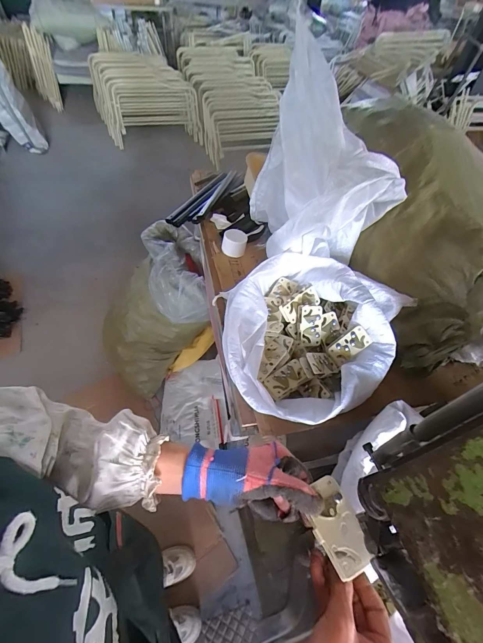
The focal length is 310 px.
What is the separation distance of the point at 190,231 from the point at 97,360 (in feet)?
3.27

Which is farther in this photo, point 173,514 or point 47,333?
point 47,333

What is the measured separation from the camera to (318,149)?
595 mm

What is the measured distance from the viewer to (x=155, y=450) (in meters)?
0.34

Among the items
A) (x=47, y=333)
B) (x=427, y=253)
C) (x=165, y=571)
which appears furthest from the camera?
(x=47, y=333)

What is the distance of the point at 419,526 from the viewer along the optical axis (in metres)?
0.15

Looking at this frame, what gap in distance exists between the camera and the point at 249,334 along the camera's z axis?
56.3 cm

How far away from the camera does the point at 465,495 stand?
121 millimetres

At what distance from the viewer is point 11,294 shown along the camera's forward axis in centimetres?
186.2

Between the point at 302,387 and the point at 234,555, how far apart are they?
0.93 m

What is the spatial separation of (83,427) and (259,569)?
3.485ft

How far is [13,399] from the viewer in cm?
31.3

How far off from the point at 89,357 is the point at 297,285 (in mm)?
1567

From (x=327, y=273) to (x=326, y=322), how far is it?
3.82 inches

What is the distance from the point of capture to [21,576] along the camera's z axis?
0.18 m

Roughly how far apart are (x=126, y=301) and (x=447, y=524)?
1.31 m

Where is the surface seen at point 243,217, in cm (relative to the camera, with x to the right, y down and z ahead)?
(0.5, -32.2, 95.3)

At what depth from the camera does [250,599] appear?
1034 millimetres

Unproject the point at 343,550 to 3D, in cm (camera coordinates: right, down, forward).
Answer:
(9.4, 21.2, 28.6)

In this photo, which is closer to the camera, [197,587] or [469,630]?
[469,630]

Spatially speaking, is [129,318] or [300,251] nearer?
[300,251]

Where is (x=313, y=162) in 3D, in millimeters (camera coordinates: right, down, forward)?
(141, -311, 605)

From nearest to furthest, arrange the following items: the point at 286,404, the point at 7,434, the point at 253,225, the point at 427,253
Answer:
the point at 7,434 < the point at 286,404 < the point at 427,253 < the point at 253,225
